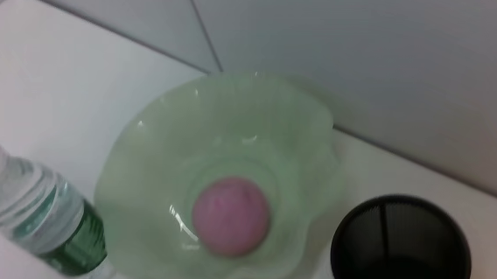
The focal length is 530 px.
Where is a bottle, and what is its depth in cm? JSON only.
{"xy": [31, 205], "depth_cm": 38.3}
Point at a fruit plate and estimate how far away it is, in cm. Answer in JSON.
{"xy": [253, 128], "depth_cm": 51.0}
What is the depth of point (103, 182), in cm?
46.3
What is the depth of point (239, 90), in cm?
50.1
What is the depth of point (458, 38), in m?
0.321
